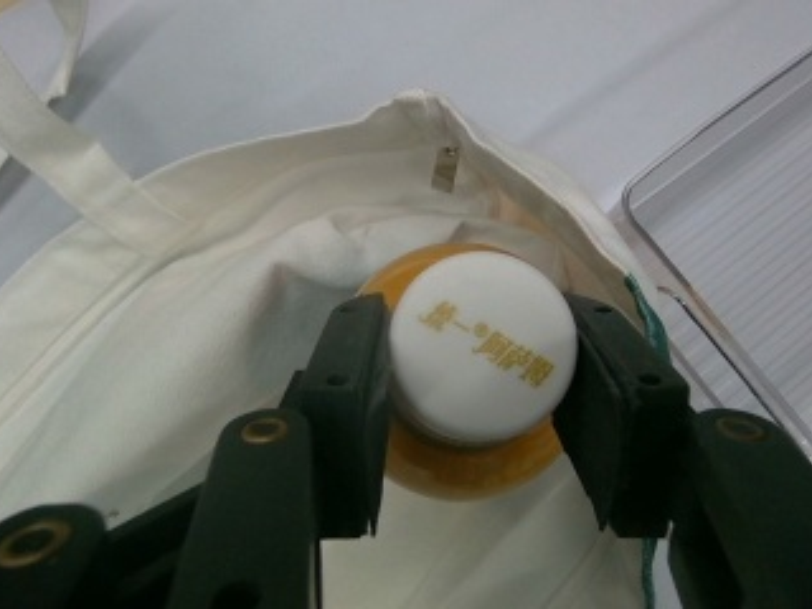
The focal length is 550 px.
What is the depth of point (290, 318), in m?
0.175
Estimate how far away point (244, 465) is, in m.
0.063
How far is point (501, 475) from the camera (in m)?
0.103
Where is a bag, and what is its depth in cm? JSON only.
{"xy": [143, 336], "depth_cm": 17.0}
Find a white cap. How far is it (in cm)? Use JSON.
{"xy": [483, 326], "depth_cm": 9.0}
